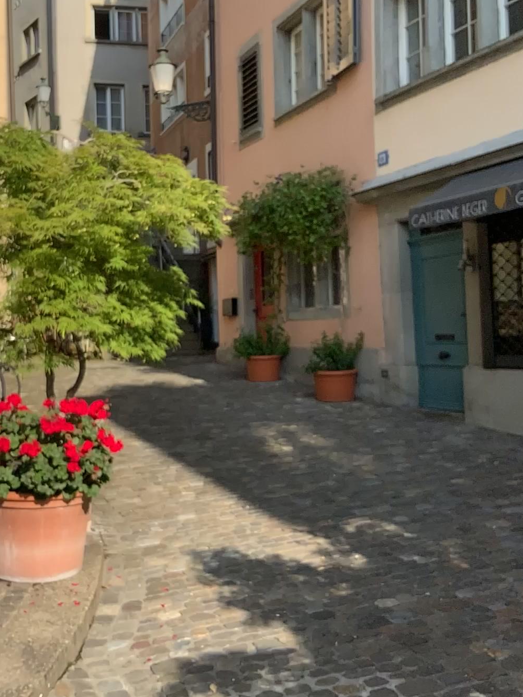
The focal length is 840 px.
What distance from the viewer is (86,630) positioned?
11.6 feet

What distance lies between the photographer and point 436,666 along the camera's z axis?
3.23 meters

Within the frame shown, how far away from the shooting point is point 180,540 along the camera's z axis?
486 centimetres

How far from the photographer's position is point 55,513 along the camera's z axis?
3964 mm

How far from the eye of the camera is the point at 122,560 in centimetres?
450

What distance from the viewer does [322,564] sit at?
14.4 ft

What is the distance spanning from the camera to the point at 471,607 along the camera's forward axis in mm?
3783

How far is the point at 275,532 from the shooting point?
4.98 metres

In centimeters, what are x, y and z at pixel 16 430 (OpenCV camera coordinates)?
(-117, 39, 400)

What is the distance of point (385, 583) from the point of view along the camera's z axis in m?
4.08
